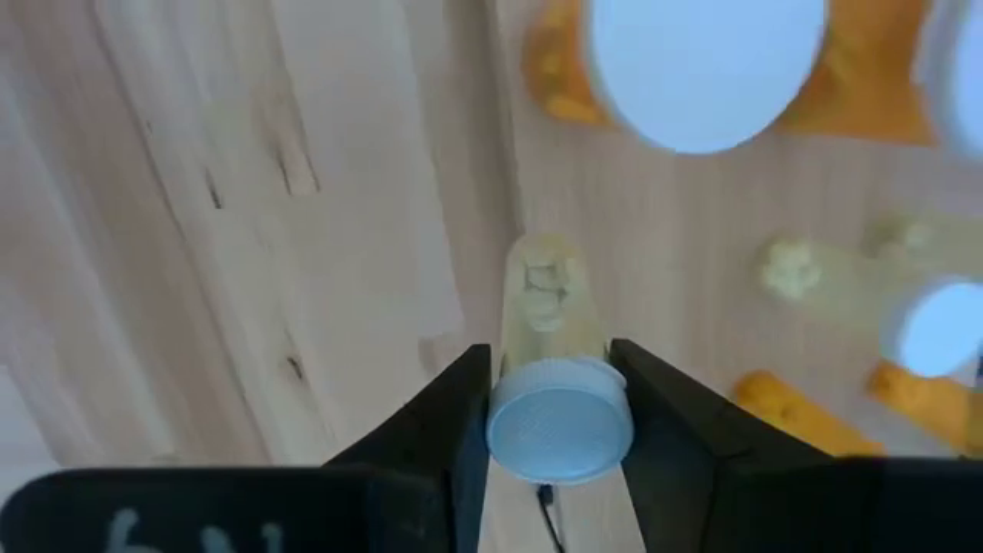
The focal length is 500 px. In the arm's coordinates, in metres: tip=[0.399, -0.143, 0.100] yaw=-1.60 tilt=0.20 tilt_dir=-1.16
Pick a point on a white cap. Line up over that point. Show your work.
White cap: pixel (559, 423)
Spot straight below the gripper: (546, 364)
Error right in the picture ≈ -0.004 m
Error up in the picture ≈ 0.001 m
Picture right, in the arm's axes = (cos(yaw), sin(yaw)) = (cos(-1.60), sin(-1.60)) = (-0.029, -1.000)
Picture up, in the arm's axes = (-sin(yaw), cos(yaw)) = (1.000, -0.029)
Move = error right × picture right + error up × picture up = -0.004 × (-0.029, -1.000) + 0.001 × (1.000, -0.029) = (0.001, 0.004) m
Target = tip + move = (0.399, -0.143) + (0.001, 0.004) = (0.400, -0.139) m
Length of the move = √(0.001² + 0.004²) = 0.004 m
Lined up already (within 0.02 m)? 0.004 < 0.02, so yes
